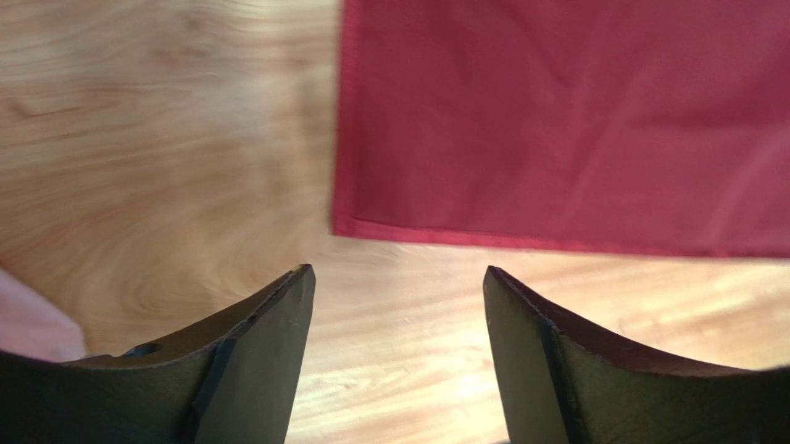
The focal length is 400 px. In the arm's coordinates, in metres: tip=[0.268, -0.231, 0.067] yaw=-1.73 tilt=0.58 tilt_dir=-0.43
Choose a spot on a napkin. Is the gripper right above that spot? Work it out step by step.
Napkin: pixel (557, 121)
Going straight down, the gripper lands at: (379, 226)
Error right in the picture ≈ 0.091 m
Error up in the picture ≈ 0.052 m
Picture right, in the arm's axes = (cos(yaw), sin(yaw)) = (cos(-1.73), sin(-1.73)) = (-0.159, -0.987)
Picture up, in the arm's axes = (-sin(yaw), cos(yaw)) = (0.987, -0.159)
Move = error right × picture right + error up × picture up = 0.091 × (-0.159, -0.987) + 0.052 × (0.987, -0.159) = (0.037, -0.098) m
Target = tip + move = (0.268, -0.231) + (0.037, -0.098) = (0.305, -0.329) m
Length of the move = √(0.037² + (-0.098)²) = 0.105 m
Lined up (within 0.02 m)? 0.105 ≥ 0.02, so no
